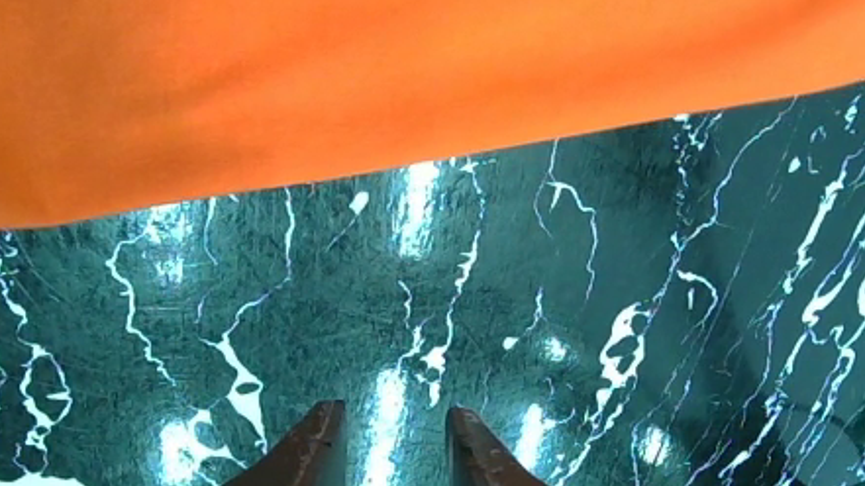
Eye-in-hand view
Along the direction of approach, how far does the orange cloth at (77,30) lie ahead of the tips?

Approx. 2.2 inches

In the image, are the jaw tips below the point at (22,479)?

No

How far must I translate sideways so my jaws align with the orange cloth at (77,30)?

Left: 2.5 inches

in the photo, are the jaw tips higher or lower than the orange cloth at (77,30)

Lower

